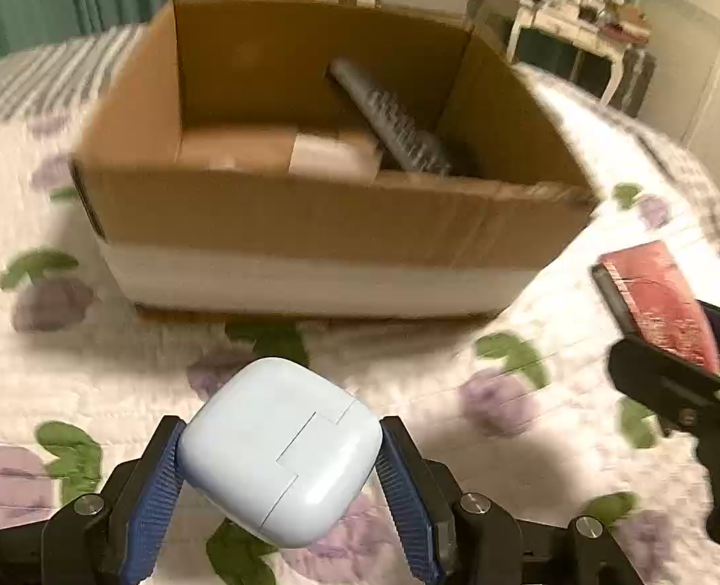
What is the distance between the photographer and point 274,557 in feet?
0.456

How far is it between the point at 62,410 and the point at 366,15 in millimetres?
311

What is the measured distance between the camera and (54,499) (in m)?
0.121

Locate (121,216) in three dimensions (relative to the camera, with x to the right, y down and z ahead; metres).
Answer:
(-0.088, -0.030, 0.134)

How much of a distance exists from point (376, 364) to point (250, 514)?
0.428ft

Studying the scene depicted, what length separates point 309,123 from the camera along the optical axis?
0.316 m

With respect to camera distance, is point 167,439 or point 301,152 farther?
point 301,152

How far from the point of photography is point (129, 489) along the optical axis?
0.229 feet

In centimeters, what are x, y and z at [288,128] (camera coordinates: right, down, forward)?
(-5.3, -13.3, 31.0)

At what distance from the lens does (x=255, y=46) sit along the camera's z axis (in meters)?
0.254

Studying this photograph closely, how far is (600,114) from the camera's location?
41.2 cm

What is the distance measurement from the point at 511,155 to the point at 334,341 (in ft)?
0.548

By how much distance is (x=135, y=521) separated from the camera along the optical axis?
62mm

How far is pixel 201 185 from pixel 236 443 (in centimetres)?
8.7

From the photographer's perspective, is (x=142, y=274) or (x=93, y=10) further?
(x=93, y=10)

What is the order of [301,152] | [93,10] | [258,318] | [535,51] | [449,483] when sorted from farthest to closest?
[535,51] > [93,10] > [301,152] > [258,318] > [449,483]

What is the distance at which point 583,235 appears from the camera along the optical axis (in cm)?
30.4

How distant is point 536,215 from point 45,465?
24.4 cm

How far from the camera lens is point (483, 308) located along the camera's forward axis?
0.231 meters

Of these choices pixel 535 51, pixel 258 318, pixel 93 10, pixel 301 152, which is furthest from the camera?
pixel 535 51

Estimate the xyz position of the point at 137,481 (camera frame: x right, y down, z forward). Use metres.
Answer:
(-0.047, 0.041, 0.073)

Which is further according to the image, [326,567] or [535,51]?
[535,51]

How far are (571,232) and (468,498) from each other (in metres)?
0.156
